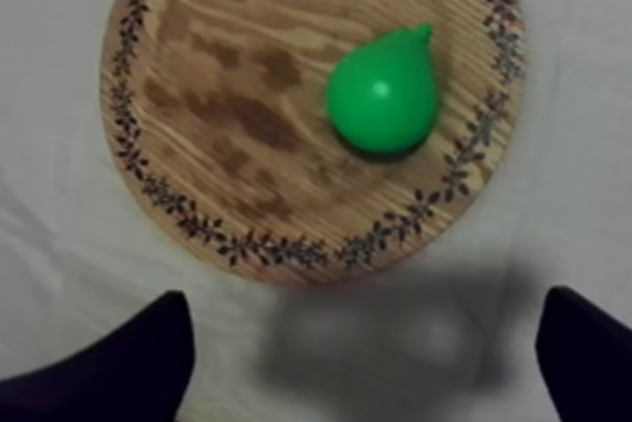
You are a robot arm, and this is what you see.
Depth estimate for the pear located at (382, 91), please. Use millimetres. Approximately 301mm.
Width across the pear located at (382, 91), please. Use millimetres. Approximately 66mm.
